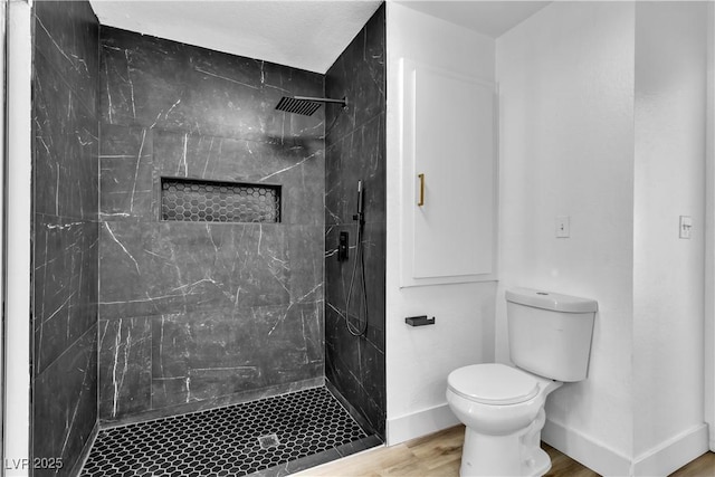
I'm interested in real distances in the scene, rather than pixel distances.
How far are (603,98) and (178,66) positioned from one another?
2405 mm

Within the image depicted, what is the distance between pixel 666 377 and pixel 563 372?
0.48 metres

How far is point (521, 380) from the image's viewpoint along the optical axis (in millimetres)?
1618

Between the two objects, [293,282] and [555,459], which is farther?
[293,282]

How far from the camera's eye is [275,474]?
162cm

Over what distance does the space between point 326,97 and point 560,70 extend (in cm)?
154

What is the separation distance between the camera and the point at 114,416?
6.76ft

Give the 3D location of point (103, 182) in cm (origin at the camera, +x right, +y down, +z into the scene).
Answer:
(-148, -32, 203)

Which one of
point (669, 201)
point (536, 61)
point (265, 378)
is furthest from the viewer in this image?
point (265, 378)

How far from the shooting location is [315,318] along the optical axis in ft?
8.56

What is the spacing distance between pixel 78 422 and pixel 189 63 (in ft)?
6.91

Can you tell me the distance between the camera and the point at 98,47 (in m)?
2.03

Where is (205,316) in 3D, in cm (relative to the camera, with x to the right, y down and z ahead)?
(-99, 51, 228)

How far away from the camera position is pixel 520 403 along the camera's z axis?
1472 millimetres

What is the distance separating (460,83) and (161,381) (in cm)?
256

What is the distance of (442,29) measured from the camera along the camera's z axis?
6.66ft

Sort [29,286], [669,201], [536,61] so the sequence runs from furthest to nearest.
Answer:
1. [536,61]
2. [669,201]
3. [29,286]

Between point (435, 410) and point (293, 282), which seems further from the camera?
point (293, 282)

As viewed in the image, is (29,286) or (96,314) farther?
(96,314)

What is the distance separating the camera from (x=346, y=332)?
229cm

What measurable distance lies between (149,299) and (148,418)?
720 millimetres

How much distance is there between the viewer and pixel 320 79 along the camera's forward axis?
2637mm

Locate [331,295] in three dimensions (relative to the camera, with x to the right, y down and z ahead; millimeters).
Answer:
(-190, 412, 2529)
